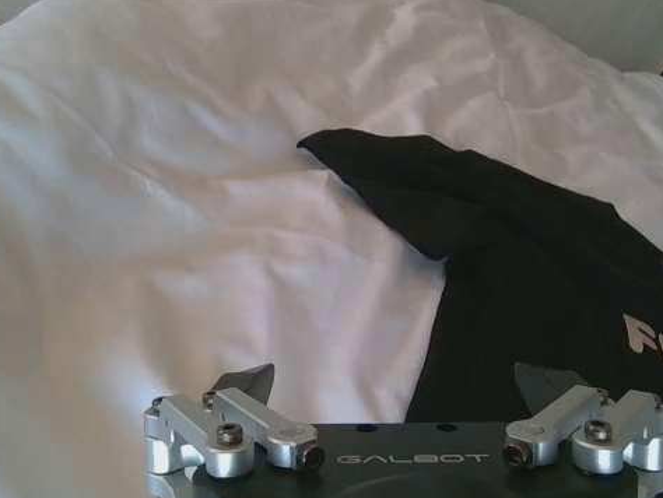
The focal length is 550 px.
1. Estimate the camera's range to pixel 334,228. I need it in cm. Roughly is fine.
Around 38 cm
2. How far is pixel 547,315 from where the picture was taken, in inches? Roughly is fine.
Around 16 in
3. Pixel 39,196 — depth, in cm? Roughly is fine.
Around 29 cm
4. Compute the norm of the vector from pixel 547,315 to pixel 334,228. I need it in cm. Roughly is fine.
Around 17 cm
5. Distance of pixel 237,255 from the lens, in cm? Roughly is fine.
Around 34 cm
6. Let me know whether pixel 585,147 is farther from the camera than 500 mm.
Yes
